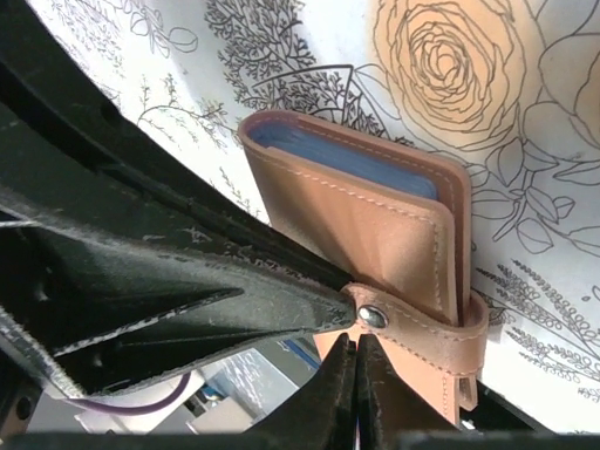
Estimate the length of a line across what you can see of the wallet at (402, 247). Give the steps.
True size ~ 8.3 cm
Edge pixels: (311, 116), (482, 361)
Size in pixels = sqrt((482 - 311)**2 + (361 - 116)**2) = 299 px
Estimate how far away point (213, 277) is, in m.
0.130
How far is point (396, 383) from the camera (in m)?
0.102
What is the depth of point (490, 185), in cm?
11.4
